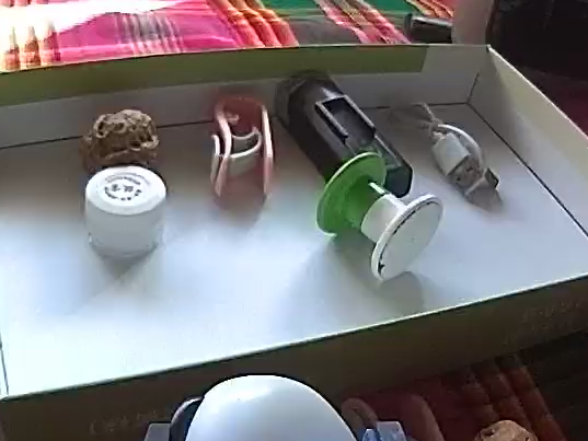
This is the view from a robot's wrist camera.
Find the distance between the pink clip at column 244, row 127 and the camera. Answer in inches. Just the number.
10.5
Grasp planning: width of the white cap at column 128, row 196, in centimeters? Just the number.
2.5
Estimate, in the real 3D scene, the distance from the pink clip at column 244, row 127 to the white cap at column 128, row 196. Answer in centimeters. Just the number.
7.0
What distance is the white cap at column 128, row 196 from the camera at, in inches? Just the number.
8.5
